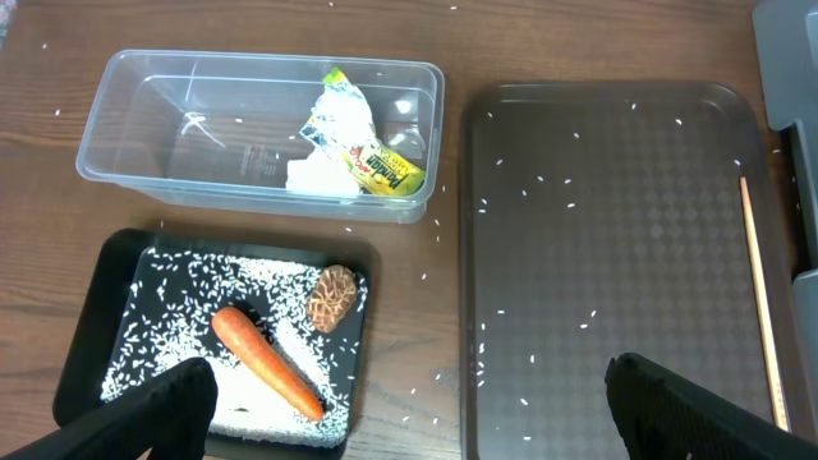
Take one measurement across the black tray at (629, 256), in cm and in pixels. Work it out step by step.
Actual size ≈ 30.0 cm
Opposite edges: (462, 272), (784, 270)
Apparent size = √((784 - 462)² + (272 - 270)²) = 322 px
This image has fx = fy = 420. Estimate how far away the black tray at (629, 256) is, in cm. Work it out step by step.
Distance = focal length × actual size / apparent size = 420 × 30.0 / 322 = 39.1 cm
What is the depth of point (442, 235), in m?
0.42
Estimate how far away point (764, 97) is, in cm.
43.6
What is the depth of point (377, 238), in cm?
42.5
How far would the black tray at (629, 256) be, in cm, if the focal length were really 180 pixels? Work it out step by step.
Distance = focal length × actual size / apparent size = 180 × 30.0 / 322 = 16.8 cm
